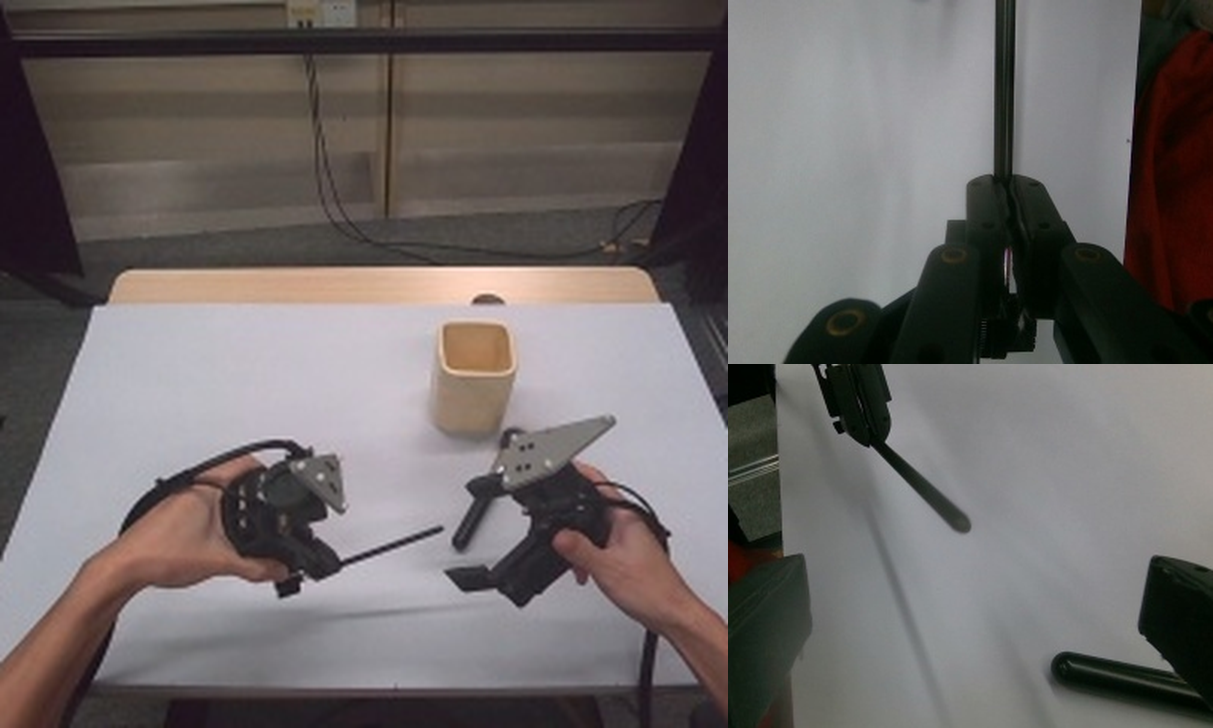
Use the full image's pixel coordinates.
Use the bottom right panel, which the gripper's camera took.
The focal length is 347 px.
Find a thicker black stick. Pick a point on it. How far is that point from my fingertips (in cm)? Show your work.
Where the fingertips would meet: pixel (969, 562), depth ≈ 11.2 cm
Thicker black stick: pixel (1115, 676), depth ≈ 15.5 cm
Forward = object depth - fingertip depth = 15.5 - 11.2 = 4.3 cm
Right of the fingertips ≈ 6.9 cm
Down from the fingertips ≈ 5.4 cm
Straight-line distance = √(forward² + right² + down²) = √(4.3² + 6.9² + 5.4²) = 9.8 cm
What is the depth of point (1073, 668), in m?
0.16
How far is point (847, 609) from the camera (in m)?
0.21
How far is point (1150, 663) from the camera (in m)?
0.17
